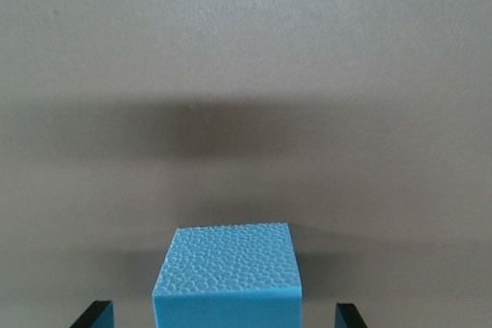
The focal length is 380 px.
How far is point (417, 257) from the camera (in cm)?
20.9
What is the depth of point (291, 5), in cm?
16.9
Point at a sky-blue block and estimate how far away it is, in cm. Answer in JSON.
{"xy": [228, 290], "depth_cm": 14.6}
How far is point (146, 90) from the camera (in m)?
0.180
